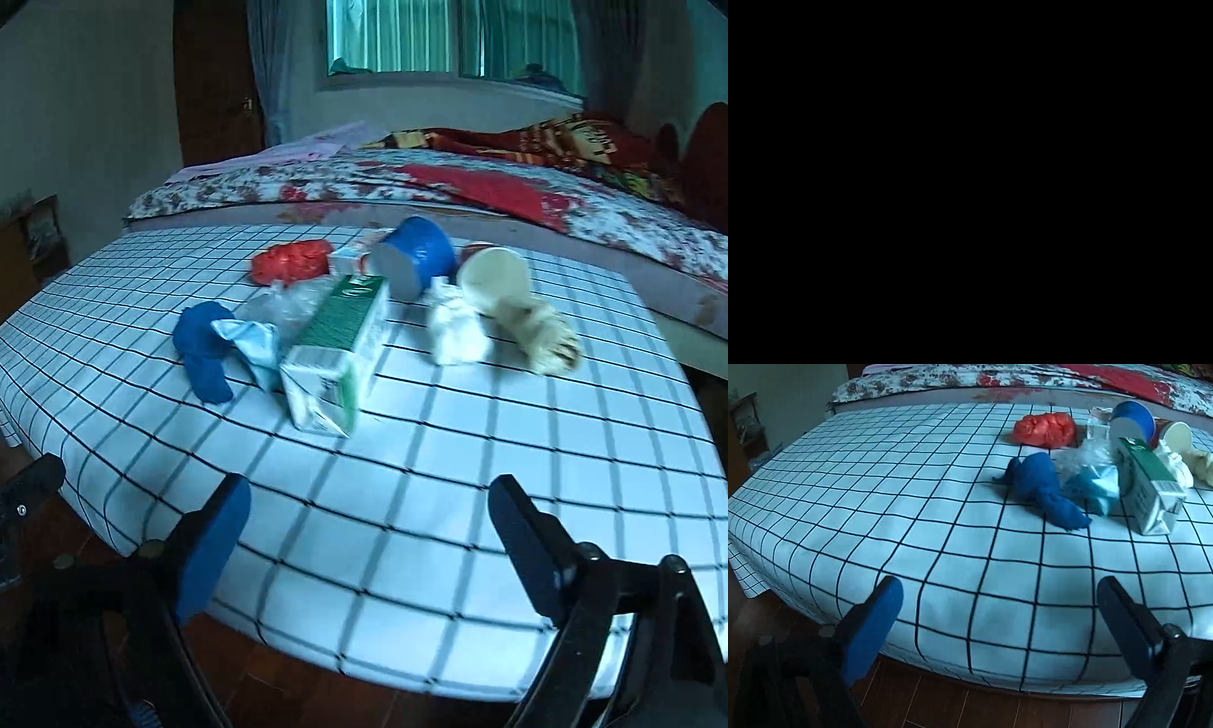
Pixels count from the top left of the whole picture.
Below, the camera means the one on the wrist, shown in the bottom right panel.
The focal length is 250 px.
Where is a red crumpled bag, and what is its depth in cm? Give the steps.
Position in the image: (1044, 430)
Endpoints: (1011, 433), (1077, 430)
Apparent size = sqrt((1077 - 1011)**2 + (433 - 430)**2) = 66 px
Real size ~ 10.2 cm
Depth = focal length * real size / apparent size = 250 * 10.2 / 66 = 38.6 cm
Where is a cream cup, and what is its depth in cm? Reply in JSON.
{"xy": [1177, 435], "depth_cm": 30.8}
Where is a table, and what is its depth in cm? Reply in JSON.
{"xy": [882, 493], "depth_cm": 30.1}
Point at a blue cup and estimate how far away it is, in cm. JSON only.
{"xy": [1138, 418], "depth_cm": 31.0}
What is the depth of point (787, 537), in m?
0.237
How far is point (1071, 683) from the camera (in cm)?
15.8
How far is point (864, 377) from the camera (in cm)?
69.4
